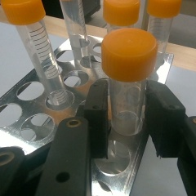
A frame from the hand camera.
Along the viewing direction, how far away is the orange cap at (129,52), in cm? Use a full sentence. In this image, the depth of the orange cap at (129,52) is roughly 5.2 cm.
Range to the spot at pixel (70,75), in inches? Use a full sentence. Looking through the camera, the spot at pixel (70,75) is about 5.5 in away.
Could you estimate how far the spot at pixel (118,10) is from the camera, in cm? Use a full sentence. The camera is separated from the spot at pixel (118,10) by 9.4 cm.
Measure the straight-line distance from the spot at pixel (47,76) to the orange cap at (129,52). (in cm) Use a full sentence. The distance of the spot at pixel (47,76) from the orange cap at (129,52) is about 8.9 cm.
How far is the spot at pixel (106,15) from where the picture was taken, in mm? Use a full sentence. The camera is separated from the spot at pixel (106,15) by 100 mm.
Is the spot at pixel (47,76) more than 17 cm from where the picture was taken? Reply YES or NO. NO
